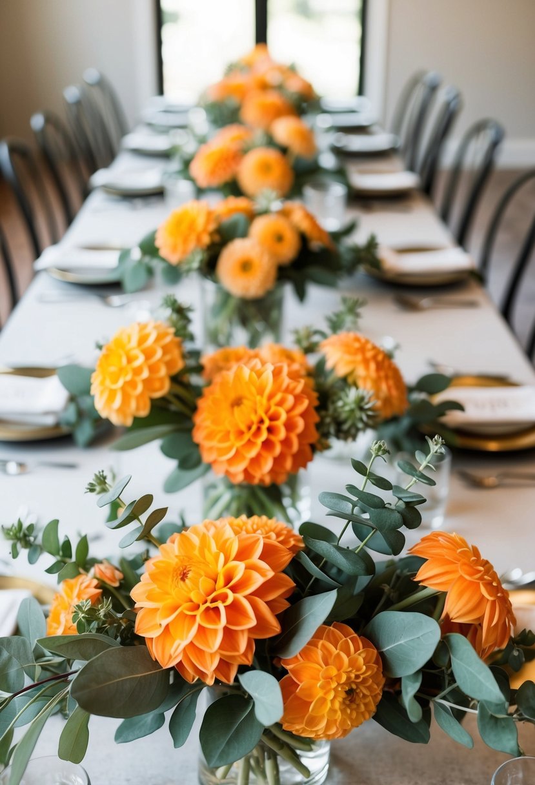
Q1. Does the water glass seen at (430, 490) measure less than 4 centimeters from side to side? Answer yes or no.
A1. No.

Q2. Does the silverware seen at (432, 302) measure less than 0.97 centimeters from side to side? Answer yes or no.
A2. No.

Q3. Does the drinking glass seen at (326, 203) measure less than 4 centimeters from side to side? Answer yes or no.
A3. No.

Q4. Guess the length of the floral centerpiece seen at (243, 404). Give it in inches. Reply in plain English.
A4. Judging from the image, the floral centerpiece seen at (243, 404) is about 16.9 inches long.

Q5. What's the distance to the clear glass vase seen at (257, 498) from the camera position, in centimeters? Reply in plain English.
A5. The clear glass vase seen at (257, 498) has a depth from the camera of 155.1 centimeters.

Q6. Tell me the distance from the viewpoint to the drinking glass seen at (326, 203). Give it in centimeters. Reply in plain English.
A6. Along the camera's viewing axis, the drinking glass seen at (326, 203) is 262.4 centimeters out.

